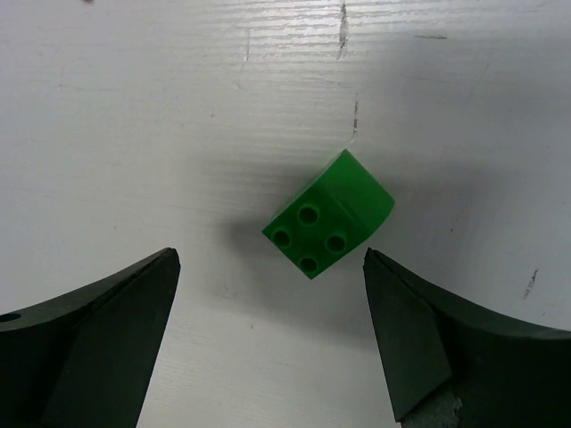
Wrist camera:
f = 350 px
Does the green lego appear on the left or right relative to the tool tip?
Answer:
The answer is right.
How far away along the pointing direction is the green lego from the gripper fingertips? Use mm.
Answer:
Estimated 12 millimetres.
